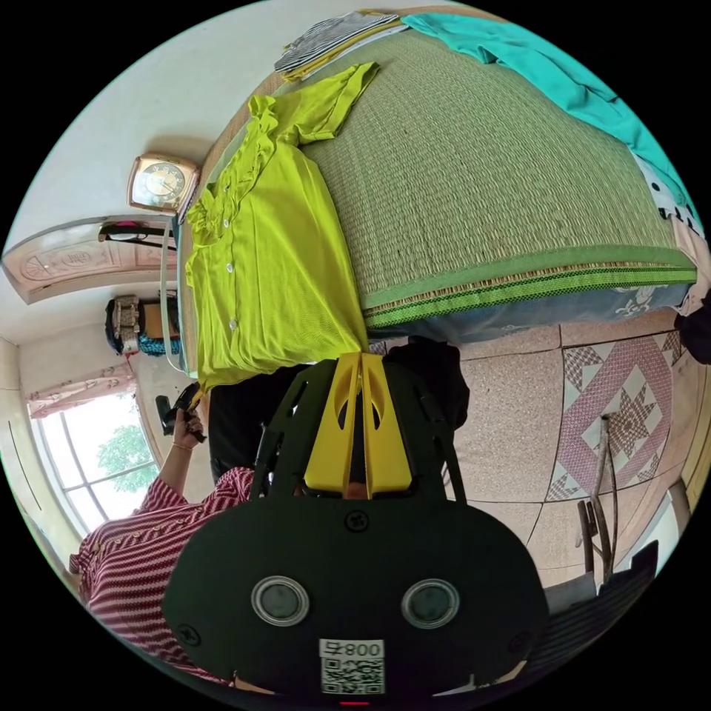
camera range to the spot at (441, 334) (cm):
21.5
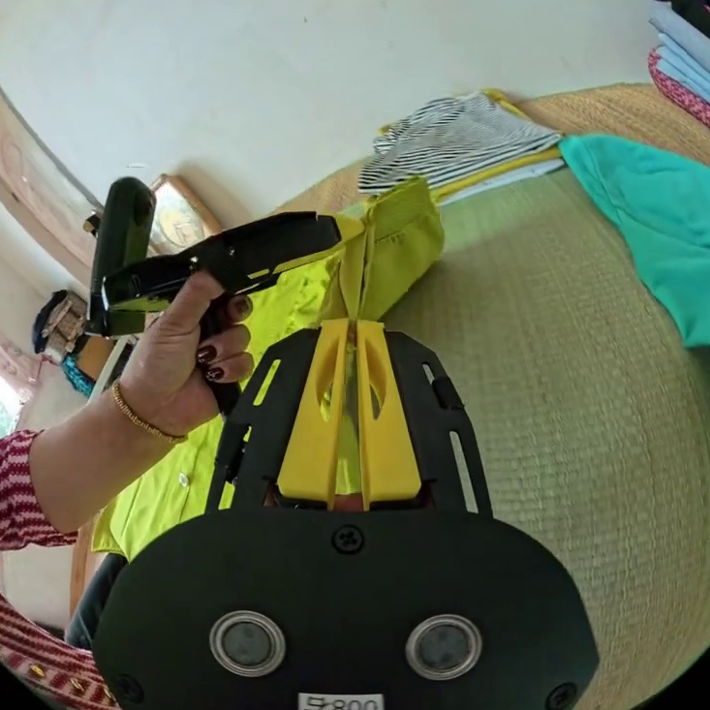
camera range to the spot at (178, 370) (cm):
14.2
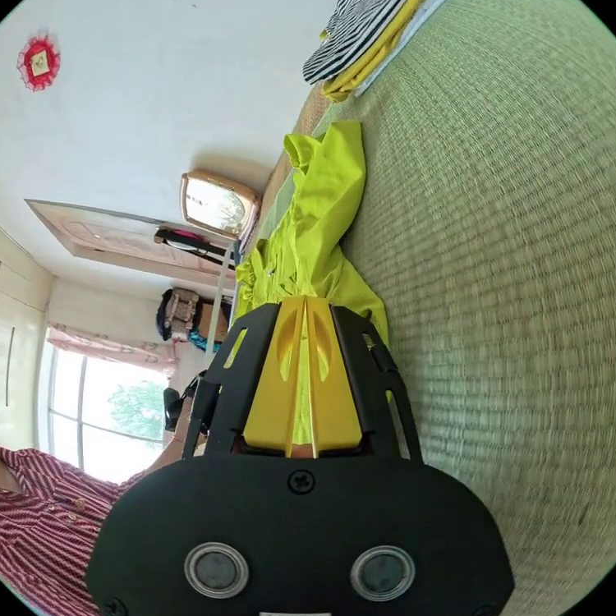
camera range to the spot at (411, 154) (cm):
14.6
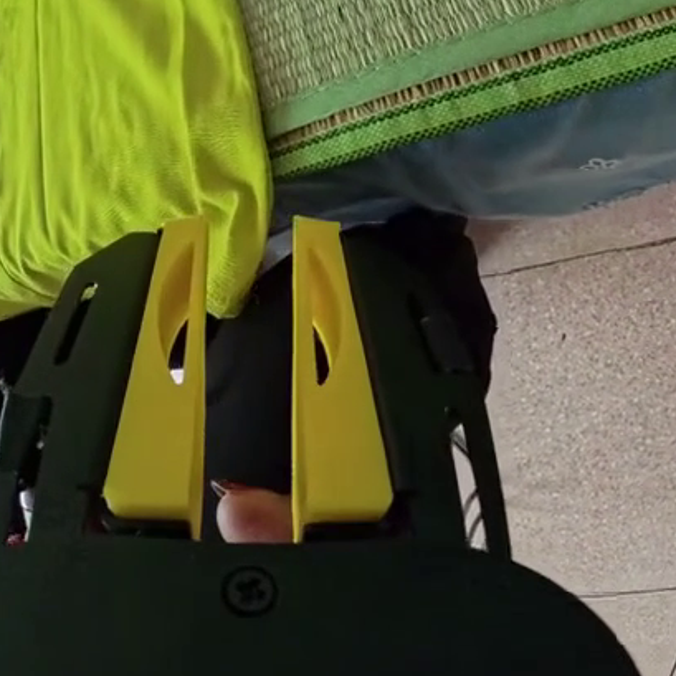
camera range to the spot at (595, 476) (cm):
71.1
